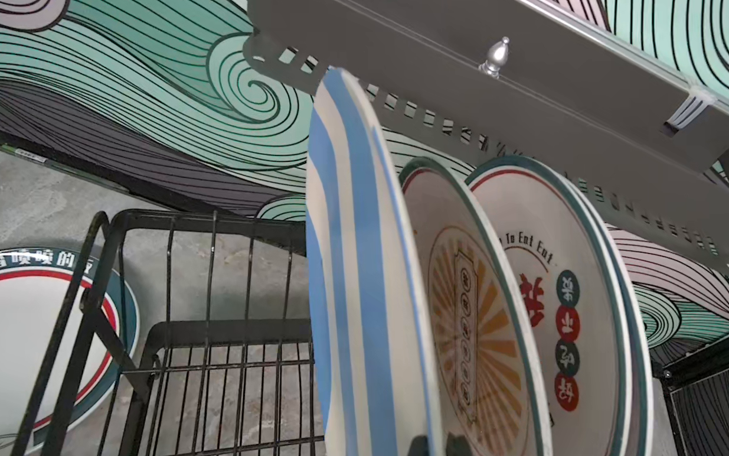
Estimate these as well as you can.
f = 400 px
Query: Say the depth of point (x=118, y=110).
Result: 526 millimeters.
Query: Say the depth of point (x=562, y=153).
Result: 233 millimeters.
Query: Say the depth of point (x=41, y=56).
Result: 495 millimeters.
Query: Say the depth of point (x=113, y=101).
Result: 518 millimeters.
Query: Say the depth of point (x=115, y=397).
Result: 421 millimeters.
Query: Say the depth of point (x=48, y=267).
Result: 485 millimeters.
